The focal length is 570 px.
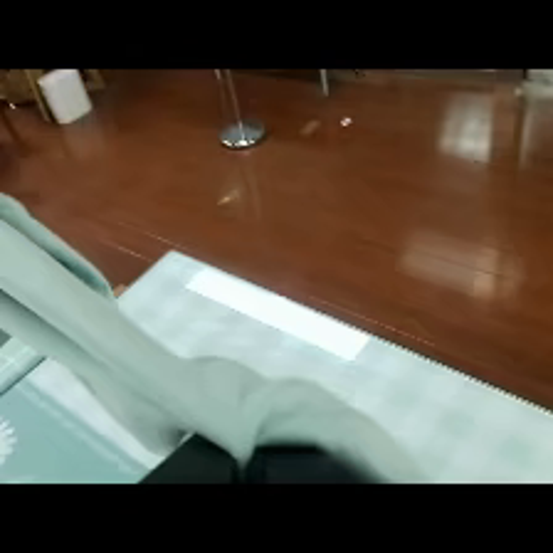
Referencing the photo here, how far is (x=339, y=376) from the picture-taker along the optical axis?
81.3cm

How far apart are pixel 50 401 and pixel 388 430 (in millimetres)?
516

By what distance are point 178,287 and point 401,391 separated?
1.401 feet

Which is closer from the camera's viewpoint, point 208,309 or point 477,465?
point 477,465

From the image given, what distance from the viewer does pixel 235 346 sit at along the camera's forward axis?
88.5cm

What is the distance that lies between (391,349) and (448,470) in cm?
19.5

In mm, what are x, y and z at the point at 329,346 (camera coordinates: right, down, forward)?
(135, 60, 851)

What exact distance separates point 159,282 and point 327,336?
1.097ft

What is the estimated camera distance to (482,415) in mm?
729

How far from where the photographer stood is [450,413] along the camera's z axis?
740mm

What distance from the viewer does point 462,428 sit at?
722 millimetres

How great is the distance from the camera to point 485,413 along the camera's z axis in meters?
0.732

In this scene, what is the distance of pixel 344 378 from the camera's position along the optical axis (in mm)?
809

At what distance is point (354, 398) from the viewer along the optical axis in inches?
30.85

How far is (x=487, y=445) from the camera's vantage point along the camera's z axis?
701 mm

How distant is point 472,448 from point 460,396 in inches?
3.00

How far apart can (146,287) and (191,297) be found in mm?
95

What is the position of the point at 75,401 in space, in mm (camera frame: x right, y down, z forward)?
(-257, 147, 883)

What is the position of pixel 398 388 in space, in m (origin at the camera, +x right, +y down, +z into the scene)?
(0.219, 0.113, 0.780)
